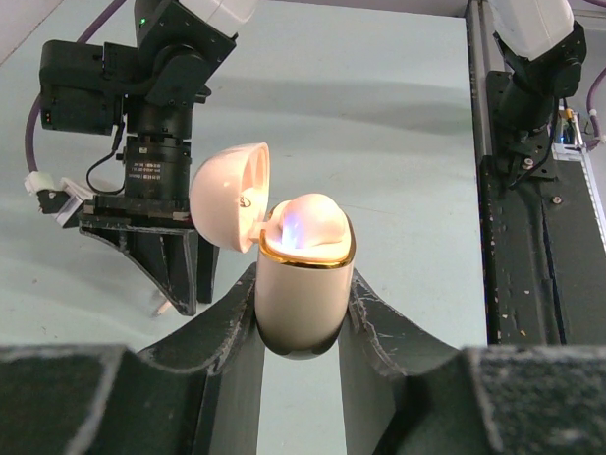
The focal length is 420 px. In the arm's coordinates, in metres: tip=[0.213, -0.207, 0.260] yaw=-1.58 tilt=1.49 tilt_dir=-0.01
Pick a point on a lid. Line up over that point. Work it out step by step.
Lid: at (229, 184)
Spot straight below the gripper: (315, 416)
Error right in the picture ~ -0.014 m
Error up in the picture ~ -0.013 m (measured parallel to the ground, though from here the point appears above the landing spot)
Picture right, in the arm's axes = (cos(yaw), sin(yaw)) = (cos(-1.58), sin(-1.58)) = (-0.009, -1.000)
Picture up, in the arm's axes = (-sin(yaw), cos(yaw)) = (1.000, -0.009)
Move = error right * picture right + error up * picture up = -0.014 * (-0.009, -1.000) + (-0.013) * (1.000, -0.009) = (-0.013, 0.014) m
Goal = tip + move = (0.213, -0.207) + (-0.013, 0.014) = (0.200, -0.193) m
Length of the move = sqrt((-0.013)**2 + 0.014**2) = 0.019 m
Lined up before moving (within 0.02 m)? 0.019 < 0.02, so yes
